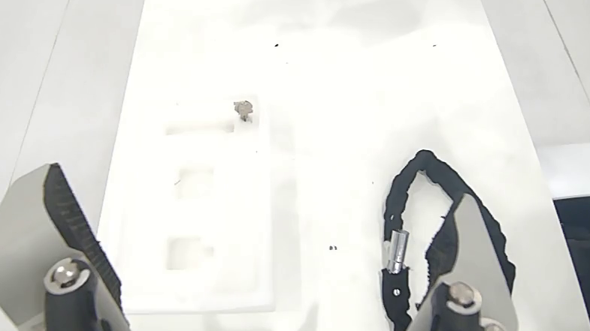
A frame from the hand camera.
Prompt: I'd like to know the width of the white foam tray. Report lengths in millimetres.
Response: Roughly 179 mm

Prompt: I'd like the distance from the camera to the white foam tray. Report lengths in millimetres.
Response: Roughly 425 mm

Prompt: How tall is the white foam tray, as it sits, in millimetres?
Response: Roughly 38 mm

